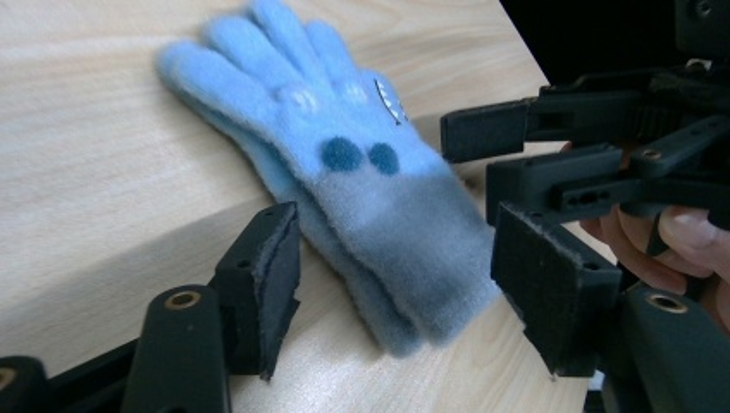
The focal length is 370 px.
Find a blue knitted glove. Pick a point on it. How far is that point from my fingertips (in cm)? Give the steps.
Where the fingertips would meet: at (399, 227), depth ≈ 11.2 cm
Blue knitted glove: at (278, 78), depth ≈ 10.3 cm
Ahead = object depth − fingertip depth = 10.3 − 11.2 = -0.9 cm
Right of the fingertips ≈ -3.4 cm
Down from the fingertips ≈ -4.2 cm
Straight-line distance = √(ahead² + right² + down²) = √((-0.9)² + (-3.4)² + (-4.2)²) = 5.5 cm
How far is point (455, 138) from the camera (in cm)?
16.6
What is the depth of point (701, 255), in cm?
13.1
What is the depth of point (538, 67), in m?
0.376
